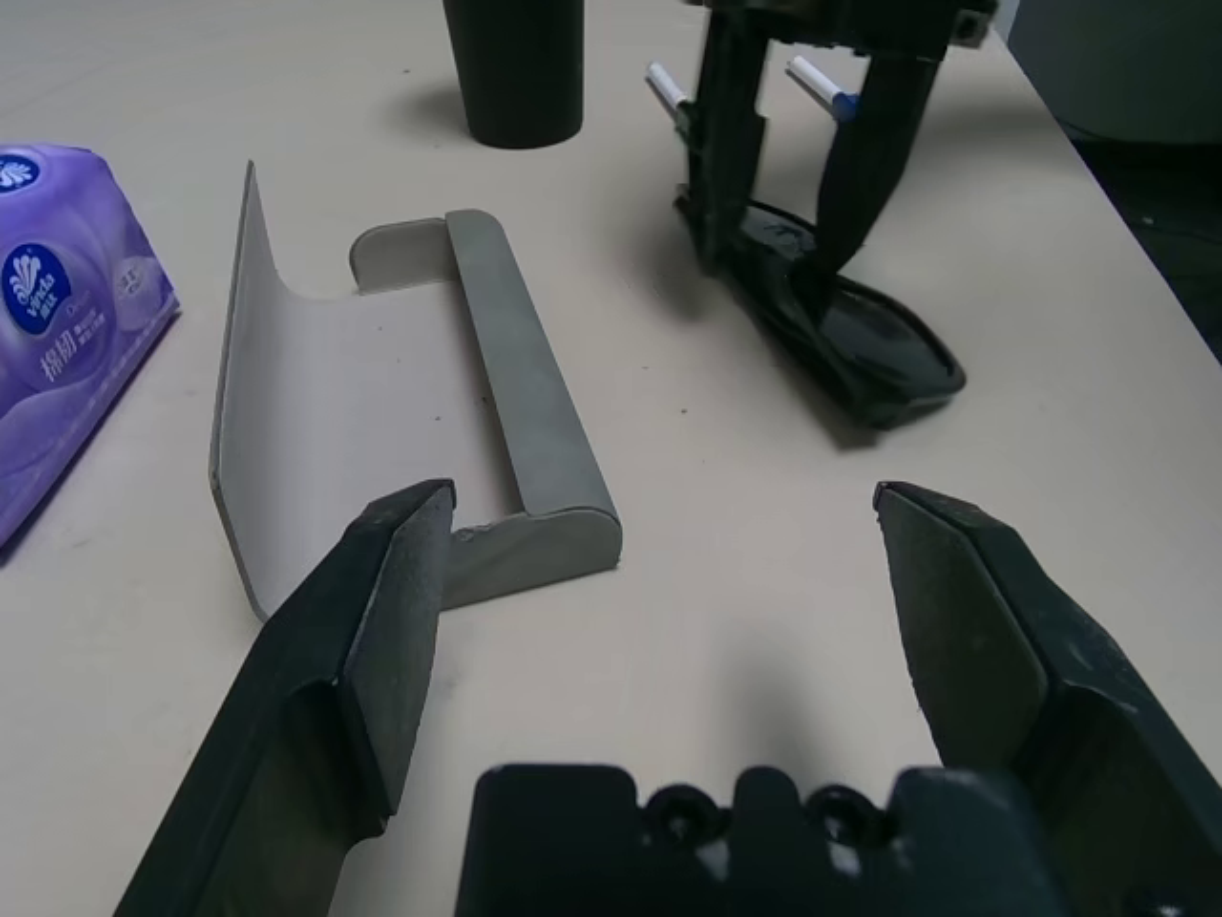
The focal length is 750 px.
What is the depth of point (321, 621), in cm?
8.4
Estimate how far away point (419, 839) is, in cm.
14.4
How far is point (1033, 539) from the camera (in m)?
0.190
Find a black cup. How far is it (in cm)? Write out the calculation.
Location: (516, 73)
Edges: (457, 74), (583, 74)
Apparent size = 583 − 457 = 126 px
Real size ≈ 6.2 cm
Distance from the camera = focal length × real size / apparent size = 750 × 6.2 / 126 = 36.9 cm
